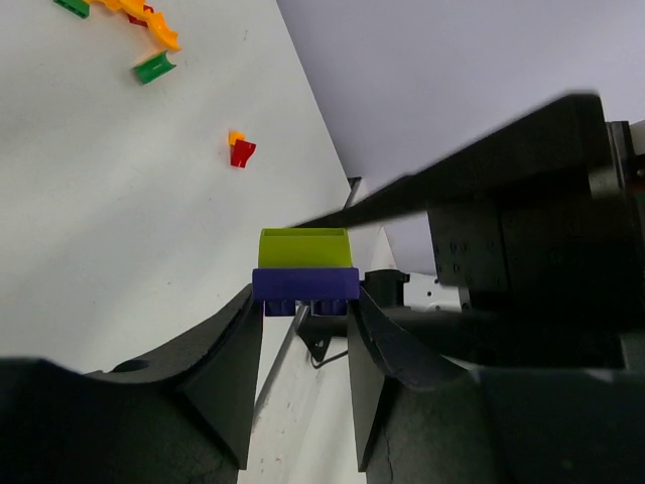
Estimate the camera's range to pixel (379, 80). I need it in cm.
It's 66.1 cm away.
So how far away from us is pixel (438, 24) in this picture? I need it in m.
0.577 m from the camera.
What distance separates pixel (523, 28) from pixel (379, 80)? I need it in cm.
Around 22.0 cm, point to point.
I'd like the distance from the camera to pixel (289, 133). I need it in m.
It's 0.594 m away.
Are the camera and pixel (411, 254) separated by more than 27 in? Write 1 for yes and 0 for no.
1
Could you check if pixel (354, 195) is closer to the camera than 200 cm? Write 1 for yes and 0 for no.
1
